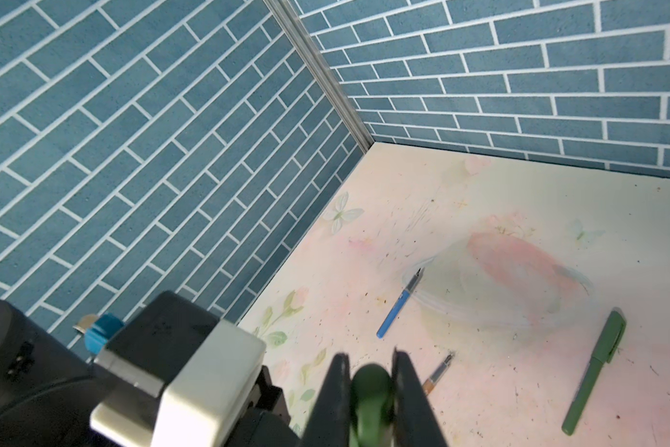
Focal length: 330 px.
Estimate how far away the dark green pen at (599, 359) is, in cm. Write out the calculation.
True size ≈ 14.0 cm
Endpoints: (566, 434), (621, 312)
Size in the image = √((621 − 566)² + (434 − 312)²) = 134 px
Distance = focal length × true size / size in the image = 330 × 14.0 / 134 = 34.5 cm
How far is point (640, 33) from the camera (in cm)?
35.7
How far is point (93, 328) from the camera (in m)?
0.122
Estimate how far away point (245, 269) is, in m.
0.754
